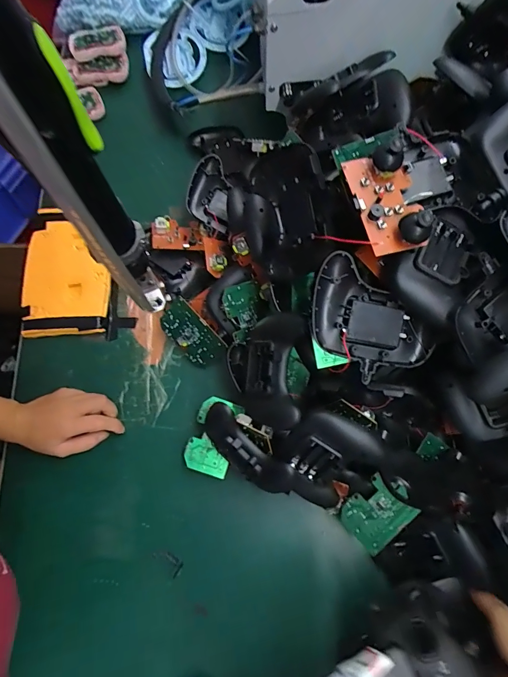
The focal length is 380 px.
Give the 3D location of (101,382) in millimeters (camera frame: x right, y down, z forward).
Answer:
(-211, 62, 528)

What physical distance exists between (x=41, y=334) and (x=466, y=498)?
562 millimetres

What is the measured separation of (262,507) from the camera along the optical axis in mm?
484

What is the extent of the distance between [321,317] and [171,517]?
325mm

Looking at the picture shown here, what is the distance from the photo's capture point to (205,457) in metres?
0.478

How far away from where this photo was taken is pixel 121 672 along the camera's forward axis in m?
0.452

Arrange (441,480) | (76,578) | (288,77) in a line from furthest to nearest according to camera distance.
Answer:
(288,77), (76,578), (441,480)

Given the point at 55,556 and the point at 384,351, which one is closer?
the point at 384,351

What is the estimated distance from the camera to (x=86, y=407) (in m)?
0.474

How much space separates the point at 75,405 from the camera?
47.6 cm

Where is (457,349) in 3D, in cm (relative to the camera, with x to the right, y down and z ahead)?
(20.6, 1.2, 38.6)

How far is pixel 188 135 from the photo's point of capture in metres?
0.643

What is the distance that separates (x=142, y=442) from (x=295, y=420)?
0.235m

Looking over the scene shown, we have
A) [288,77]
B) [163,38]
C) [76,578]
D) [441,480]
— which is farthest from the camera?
[163,38]

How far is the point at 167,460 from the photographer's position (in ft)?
1.631

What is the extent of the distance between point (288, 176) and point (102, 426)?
1.187 feet

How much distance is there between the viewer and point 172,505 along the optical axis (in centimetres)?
48.4

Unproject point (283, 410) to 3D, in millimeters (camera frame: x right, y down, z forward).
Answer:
(30, 73, 386)

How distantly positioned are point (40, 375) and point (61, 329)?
70 millimetres

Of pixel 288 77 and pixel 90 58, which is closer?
pixel 288 77

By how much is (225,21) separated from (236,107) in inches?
9.86

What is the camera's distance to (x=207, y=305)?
517mm

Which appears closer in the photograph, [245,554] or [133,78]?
[245,554]
